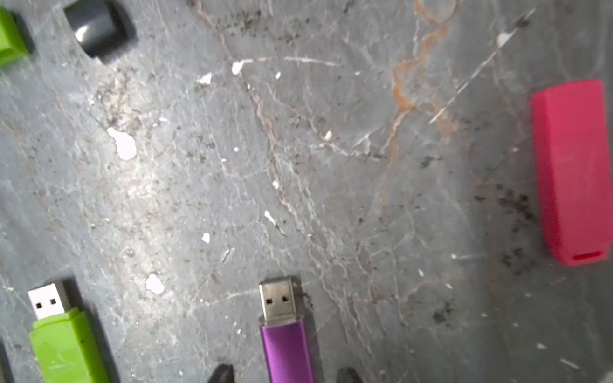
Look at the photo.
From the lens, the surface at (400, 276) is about 12.2 centimeters away.
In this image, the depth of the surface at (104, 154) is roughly 11.7 centimeters.
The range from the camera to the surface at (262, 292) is 11.9 centimeters.
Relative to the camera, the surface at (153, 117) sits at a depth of 11.6 centimeters.
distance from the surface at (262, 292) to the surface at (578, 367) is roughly 12.7 centimeters
